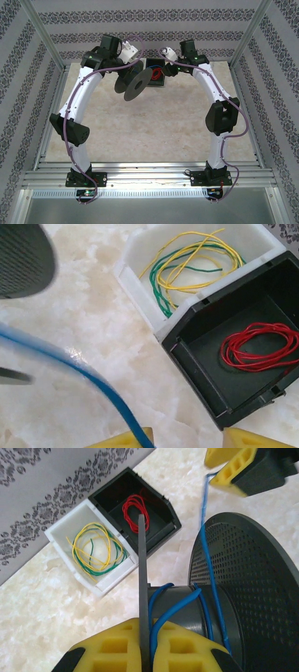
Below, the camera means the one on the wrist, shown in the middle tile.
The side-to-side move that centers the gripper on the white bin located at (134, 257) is 6.7 centimeters left.
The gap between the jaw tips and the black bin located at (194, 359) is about 19.9 centimeters.
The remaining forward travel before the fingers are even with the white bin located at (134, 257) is 28.1 centimeters.
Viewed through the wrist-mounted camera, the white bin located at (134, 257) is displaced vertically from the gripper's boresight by 2.2 centimeters up.
